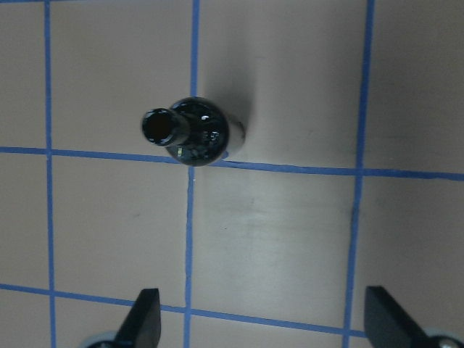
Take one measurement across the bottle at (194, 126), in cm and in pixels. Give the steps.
True size ≈ 6.3 cm
Opposite edges: (173, 157), (212, 102)
Apparent size = √((212 - 173)² + (157 - 102)²) = 67 px
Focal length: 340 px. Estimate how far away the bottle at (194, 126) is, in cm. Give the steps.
Depth = focal length · true size / apparent size = 340 · 6.3 / 67 = 32.0 cm
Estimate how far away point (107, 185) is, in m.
0.529
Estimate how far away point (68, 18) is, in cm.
51.2
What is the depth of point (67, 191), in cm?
54.1
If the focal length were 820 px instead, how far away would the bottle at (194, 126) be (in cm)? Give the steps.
Depth = focal length · true size / apparent size = 820 · 6.3 / 67 = 77.1 cm
